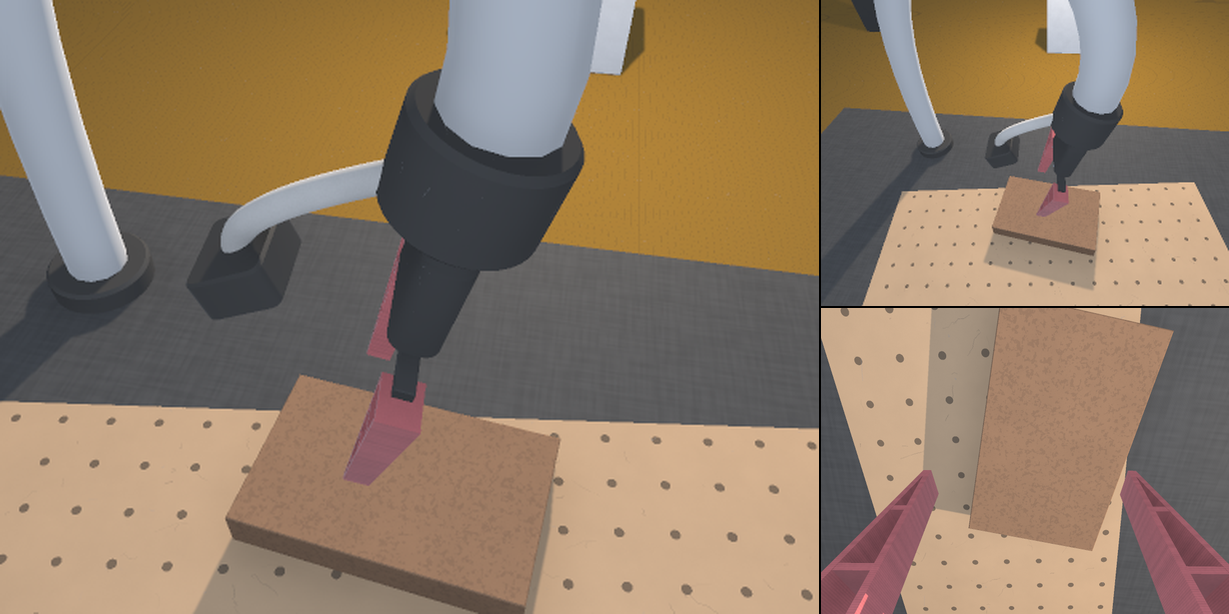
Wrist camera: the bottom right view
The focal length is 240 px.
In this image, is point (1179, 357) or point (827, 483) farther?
point (827, 483)

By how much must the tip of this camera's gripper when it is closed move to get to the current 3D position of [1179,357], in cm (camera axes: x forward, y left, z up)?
(9.8, -12.8, 9.7)

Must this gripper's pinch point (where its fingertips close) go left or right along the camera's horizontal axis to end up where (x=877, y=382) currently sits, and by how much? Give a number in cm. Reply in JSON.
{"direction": "left", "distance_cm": 13.5}

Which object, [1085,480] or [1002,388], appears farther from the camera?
[1085,480]

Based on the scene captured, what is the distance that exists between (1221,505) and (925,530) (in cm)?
31.7

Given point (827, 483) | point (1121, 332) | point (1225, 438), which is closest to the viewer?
point (1121, 332)

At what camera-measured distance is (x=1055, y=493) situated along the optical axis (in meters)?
0.22

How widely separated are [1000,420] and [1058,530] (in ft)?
0.39

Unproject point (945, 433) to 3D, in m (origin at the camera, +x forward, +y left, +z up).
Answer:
(0.234, 0.077, 0.026)

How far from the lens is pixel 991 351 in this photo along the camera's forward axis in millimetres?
207

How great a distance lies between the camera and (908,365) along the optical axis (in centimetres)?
21.3

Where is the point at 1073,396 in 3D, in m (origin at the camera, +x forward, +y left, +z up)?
(0.189, -0.038, 0.050)

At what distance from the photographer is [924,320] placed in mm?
201

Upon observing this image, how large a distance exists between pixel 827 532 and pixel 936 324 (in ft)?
0.86

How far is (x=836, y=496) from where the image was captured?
10.35 inches

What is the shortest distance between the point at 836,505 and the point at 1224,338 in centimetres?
40.4

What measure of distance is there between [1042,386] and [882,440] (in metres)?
0.17

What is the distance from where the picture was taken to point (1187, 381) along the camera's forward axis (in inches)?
8.30

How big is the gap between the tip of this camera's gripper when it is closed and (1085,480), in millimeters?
119

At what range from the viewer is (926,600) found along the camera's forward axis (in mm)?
312

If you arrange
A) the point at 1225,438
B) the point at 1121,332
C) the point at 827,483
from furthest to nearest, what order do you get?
1. the point at 827,483
2. the point at 1225,438
3. the point at 1121,332

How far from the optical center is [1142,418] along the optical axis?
0.733 ft

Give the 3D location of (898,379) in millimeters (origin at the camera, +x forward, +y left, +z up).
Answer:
(218, 113, 73)

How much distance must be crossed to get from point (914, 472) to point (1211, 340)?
293mm

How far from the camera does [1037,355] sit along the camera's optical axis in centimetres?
17.9

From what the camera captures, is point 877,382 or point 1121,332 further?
point 877,382
